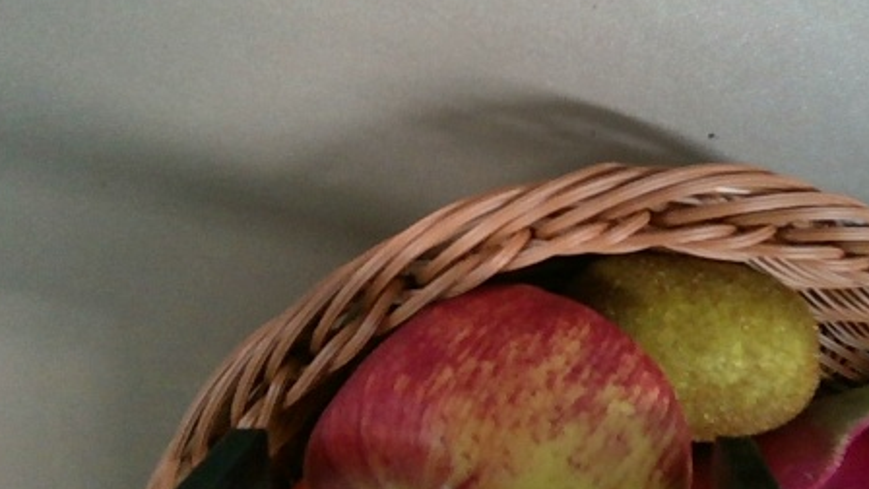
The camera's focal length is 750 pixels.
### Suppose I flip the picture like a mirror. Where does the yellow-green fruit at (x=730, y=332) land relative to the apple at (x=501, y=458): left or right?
left

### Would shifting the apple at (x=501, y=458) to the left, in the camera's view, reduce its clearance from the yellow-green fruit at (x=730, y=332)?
no

